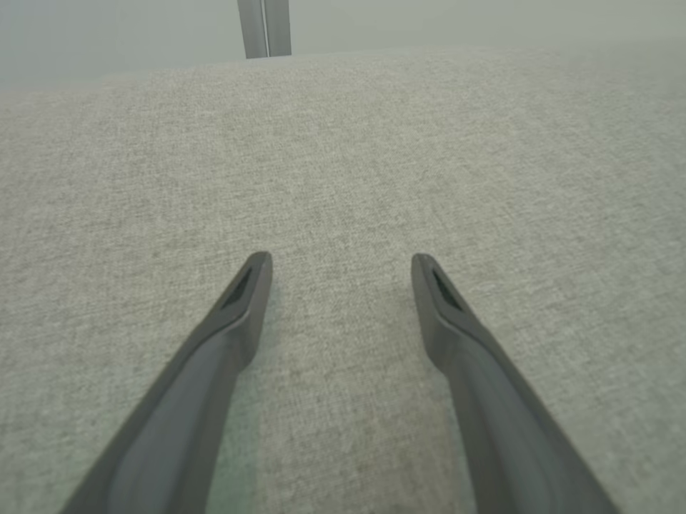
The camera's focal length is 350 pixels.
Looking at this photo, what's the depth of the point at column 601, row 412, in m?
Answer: 0.091 metres
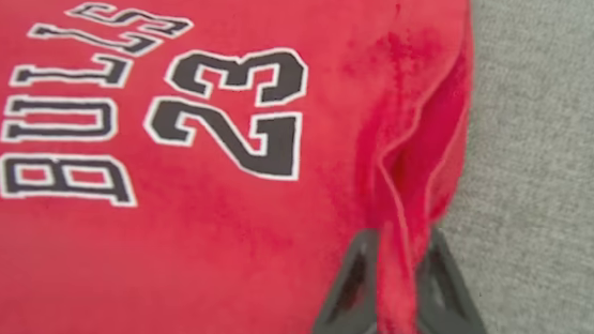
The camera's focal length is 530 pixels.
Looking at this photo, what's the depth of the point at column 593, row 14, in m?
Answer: 0.142 metres
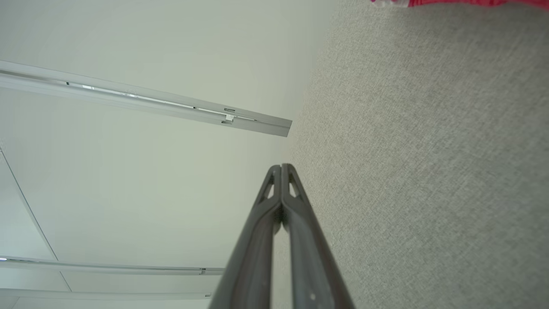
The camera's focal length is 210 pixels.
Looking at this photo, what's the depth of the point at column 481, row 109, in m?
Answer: 0.113 metres
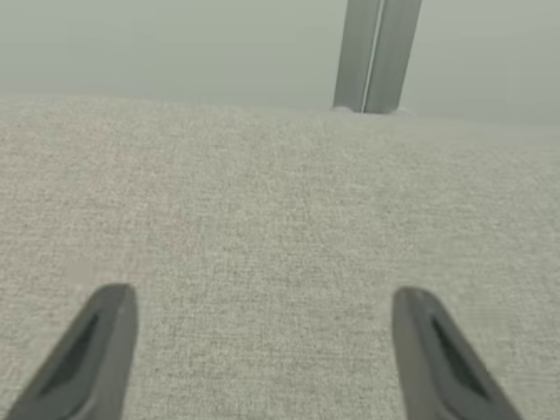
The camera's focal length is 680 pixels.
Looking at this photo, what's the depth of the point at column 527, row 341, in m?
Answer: 0.249 metres
